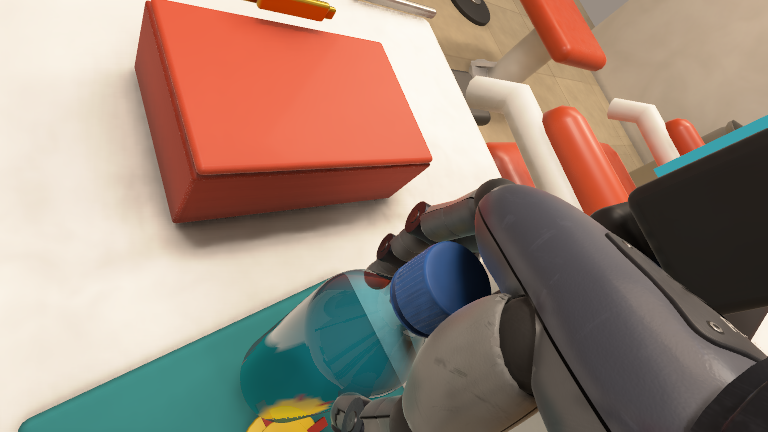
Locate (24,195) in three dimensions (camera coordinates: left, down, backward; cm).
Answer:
(22.3, -1.3, -25.7)

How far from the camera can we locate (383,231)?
0.410m

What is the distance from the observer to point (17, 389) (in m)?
0.220

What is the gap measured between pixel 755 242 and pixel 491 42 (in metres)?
2.743

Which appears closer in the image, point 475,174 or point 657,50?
point 475,174

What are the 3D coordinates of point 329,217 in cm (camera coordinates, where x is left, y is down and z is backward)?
(5.0, 0.1, -38.0)

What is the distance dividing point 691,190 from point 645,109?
106.6 cm

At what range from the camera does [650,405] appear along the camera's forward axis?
0.213 ft

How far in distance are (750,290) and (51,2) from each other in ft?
1.566

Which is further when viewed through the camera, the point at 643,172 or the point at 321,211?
the point at 643,172

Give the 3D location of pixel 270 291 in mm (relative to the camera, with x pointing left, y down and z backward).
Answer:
(88, 58, -320)

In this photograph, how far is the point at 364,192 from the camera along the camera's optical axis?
1.266 feet

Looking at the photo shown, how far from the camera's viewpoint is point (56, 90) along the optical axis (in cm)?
29.3

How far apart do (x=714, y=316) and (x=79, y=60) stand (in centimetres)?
39.7

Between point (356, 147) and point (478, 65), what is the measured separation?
2.176 m

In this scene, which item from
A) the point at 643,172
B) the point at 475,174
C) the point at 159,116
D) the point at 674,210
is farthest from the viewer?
the point at 643,172

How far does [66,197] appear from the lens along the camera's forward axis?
269 millimetres

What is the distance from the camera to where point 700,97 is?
2.970 m

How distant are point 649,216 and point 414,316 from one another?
143 mm

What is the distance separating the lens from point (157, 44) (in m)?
0.274

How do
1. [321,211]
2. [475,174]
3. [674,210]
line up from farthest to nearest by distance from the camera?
[475,174] → [321,211] → [674,210]

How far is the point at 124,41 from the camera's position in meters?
0.338

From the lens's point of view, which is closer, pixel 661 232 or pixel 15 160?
pixel 661 232
